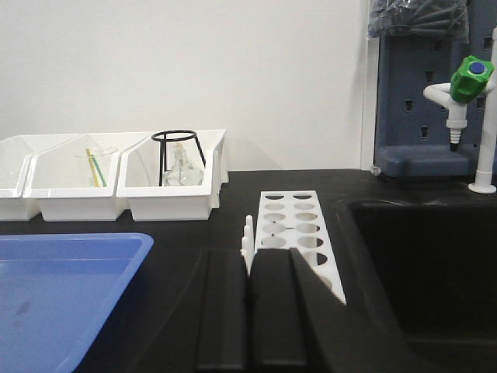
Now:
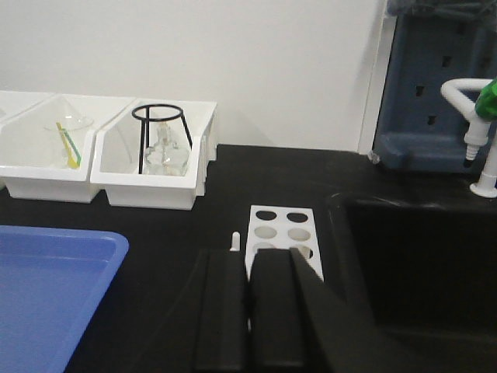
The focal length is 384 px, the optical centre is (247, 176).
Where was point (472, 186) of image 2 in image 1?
[470, 185]
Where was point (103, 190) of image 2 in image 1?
[128, 210]
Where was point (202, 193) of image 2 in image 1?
[217, 206]
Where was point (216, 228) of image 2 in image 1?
[231, 231]
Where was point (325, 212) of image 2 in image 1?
[332, 214]
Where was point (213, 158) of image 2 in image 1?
[226, 181]
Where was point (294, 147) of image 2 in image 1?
[300, 168]
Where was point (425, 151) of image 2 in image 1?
[421, 158]
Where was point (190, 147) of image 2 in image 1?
[204, 167]
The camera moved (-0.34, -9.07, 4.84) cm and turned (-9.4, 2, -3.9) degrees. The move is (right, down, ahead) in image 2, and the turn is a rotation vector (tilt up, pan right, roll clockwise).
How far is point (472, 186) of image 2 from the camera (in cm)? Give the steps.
Same point in image 1: (470, 185)
Lens distortion: small
Without the rotation = (470, 185) rotated by (9.4, -2, 3.9) degrees = (455, 137)
Parallax in y = 137 - 186 = -49 px
Pixels from centre = 137 - 176 = -39 px
Depth = (focal length * move down - pixels from centre * move ahead) / parallax = (384 * (-9.07) - (-39) * 4.84) / (-49) = (-3482.88 - (-188.76)) / (-49) = -3294.12 / (-49) = 67.2 cm
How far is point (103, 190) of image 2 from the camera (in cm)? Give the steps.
Same point in image 1: (128, 210)
Lens distortion: small
Without the rotation = (128, 210) rotated by (9.4, -2, 3.9) degrees = (113, 138)
Parallax in y = 138 - 190 = -52 px
Pixels from centre = 138 - 176 = -38 px
Depth = (focal length * move down - pixels from centre * move ahead) / parallax = (384 * (-9.07) - (-38) * 4.84) / (-52) = (-3482.88 - (-183.92)) / (-52) = -3298.96 / (-52) = 63.4 cm
